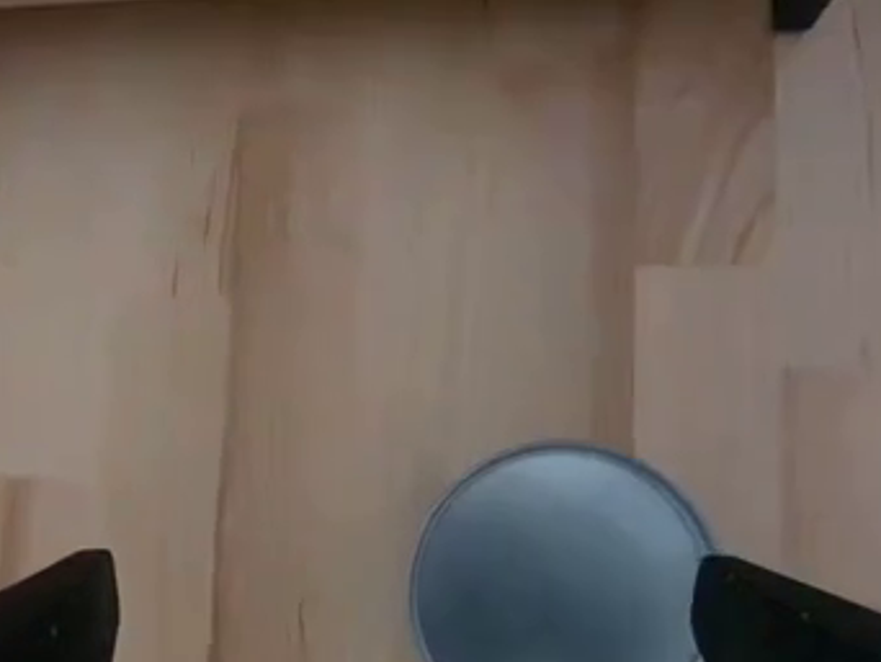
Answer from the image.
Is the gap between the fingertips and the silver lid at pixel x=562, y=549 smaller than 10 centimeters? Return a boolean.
True
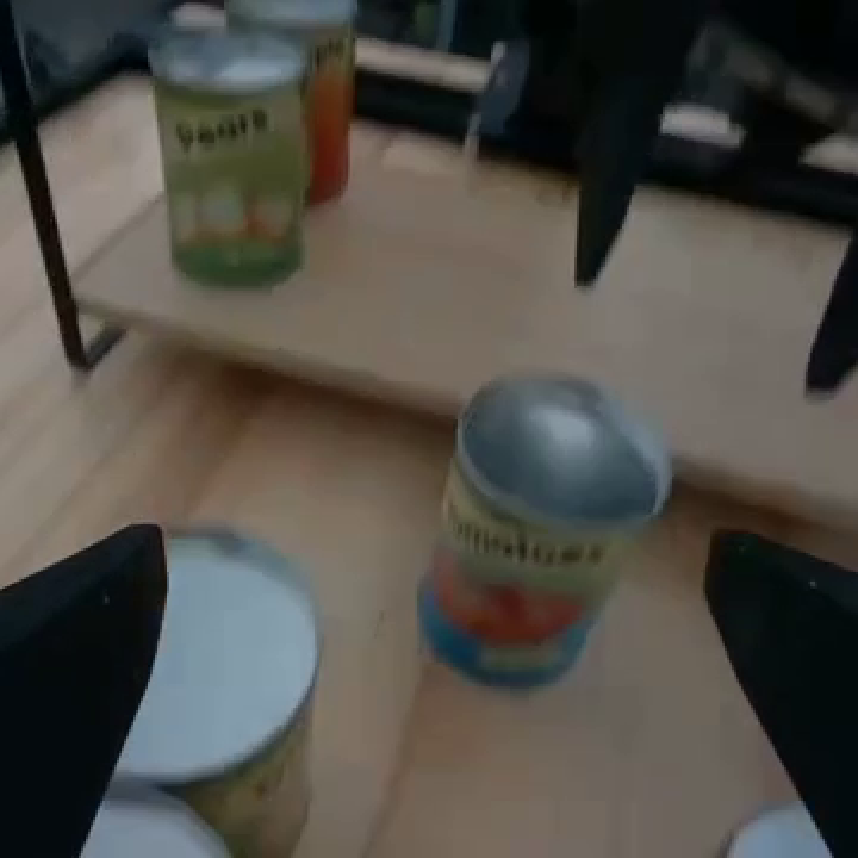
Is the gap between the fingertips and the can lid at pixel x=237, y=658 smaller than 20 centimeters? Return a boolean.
True
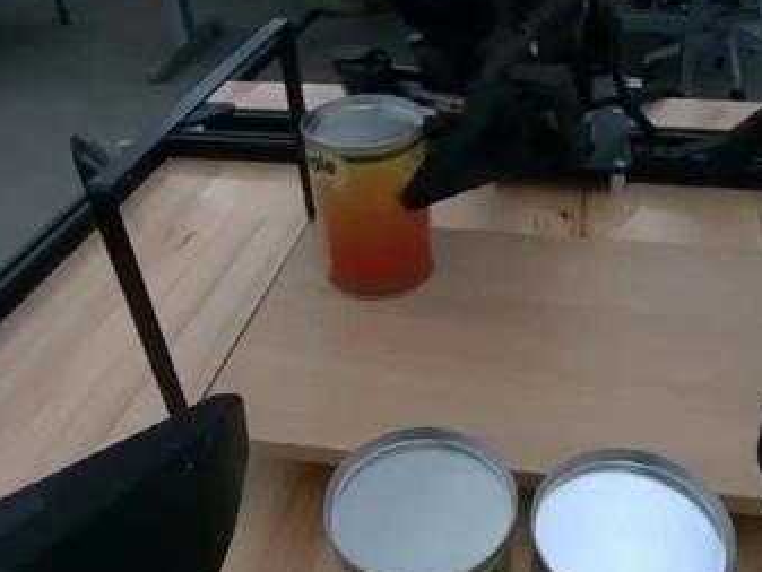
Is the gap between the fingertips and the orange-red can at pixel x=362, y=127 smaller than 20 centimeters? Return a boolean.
False
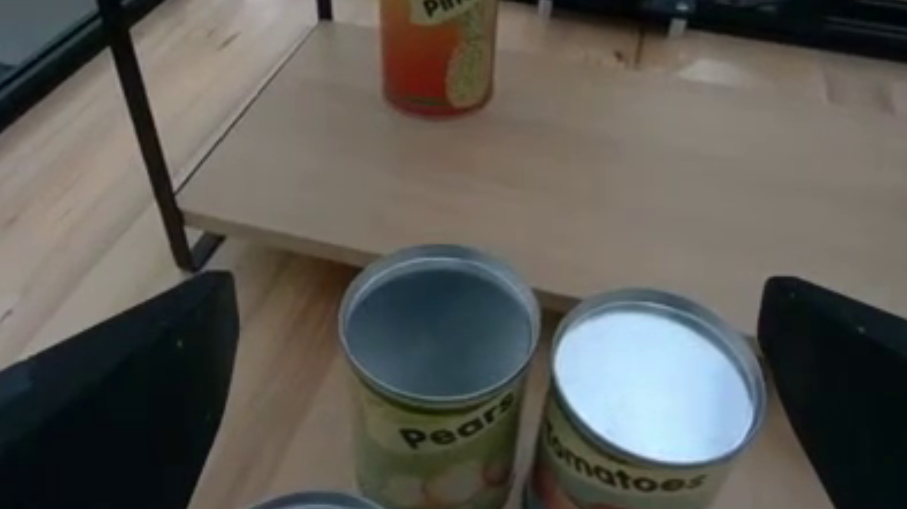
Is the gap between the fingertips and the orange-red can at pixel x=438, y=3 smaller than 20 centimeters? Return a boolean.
False
